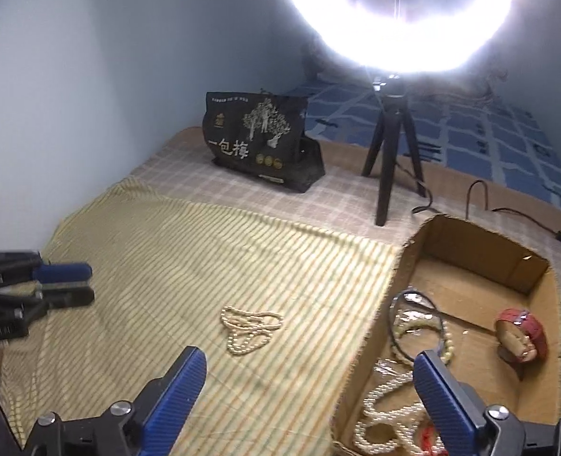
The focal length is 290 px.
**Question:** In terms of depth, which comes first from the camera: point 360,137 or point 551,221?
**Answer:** Point 551,221.

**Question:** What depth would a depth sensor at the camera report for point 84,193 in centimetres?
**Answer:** 52.3 cm.

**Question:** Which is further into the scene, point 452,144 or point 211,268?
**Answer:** Point 452,144.

